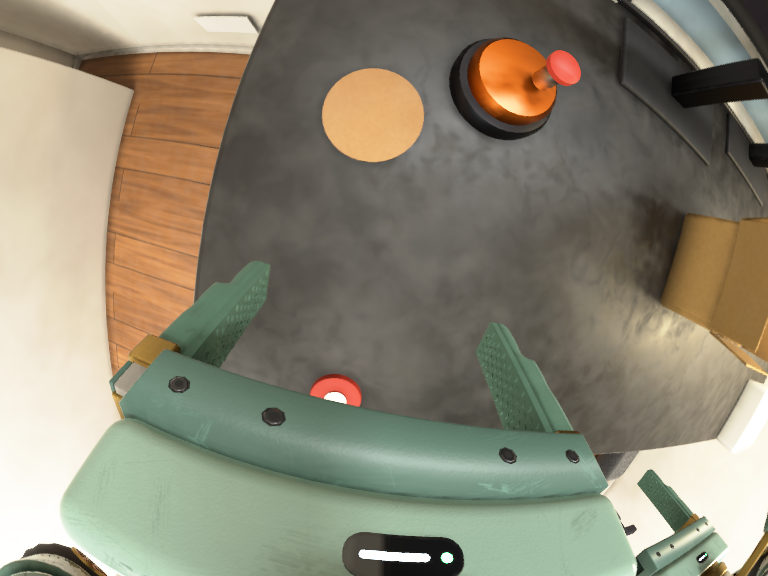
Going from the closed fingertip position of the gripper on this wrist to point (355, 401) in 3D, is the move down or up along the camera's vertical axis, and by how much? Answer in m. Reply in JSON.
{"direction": "down", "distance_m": 0.110}

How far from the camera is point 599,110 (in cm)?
25.4

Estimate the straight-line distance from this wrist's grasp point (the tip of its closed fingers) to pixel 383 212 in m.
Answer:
0.15

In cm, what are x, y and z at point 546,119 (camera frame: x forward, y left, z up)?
(23.8, -15.0, 15.6)

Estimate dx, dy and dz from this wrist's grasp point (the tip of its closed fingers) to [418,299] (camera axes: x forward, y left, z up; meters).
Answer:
(0.150, -0.035, 0.000)

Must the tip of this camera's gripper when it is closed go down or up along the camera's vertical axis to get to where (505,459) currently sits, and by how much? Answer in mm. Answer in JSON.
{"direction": "down", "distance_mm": 26}

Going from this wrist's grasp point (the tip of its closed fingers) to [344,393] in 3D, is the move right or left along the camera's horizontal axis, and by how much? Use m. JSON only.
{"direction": "left", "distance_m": 0.039}

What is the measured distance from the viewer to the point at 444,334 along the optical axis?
31.4 cm

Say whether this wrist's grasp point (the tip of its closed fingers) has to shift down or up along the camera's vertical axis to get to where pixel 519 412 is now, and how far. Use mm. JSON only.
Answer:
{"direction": "down", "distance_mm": 36}

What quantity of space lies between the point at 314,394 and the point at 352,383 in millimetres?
43

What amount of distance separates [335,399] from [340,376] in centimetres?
2.6

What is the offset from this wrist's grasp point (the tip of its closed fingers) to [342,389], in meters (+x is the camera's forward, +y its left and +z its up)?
(0.165, 0.041, -0.095)

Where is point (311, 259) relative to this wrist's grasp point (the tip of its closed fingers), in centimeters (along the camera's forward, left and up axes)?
(13.4, 6.5, 3.8)

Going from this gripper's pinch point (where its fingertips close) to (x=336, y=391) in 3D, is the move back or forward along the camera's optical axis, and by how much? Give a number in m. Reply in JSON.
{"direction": "forward", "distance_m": 0.164}

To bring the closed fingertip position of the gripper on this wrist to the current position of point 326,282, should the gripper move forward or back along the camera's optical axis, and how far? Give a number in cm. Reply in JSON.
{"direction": "forward", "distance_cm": 14.1}

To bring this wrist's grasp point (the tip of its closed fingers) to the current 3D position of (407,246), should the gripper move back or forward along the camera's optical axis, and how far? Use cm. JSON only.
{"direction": "forward", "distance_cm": 13.5}

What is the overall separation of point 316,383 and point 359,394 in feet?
0.15

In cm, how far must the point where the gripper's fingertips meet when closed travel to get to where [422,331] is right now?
16.8

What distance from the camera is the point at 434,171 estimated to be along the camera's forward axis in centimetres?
27.0

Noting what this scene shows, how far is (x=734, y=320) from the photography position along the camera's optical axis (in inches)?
7.47
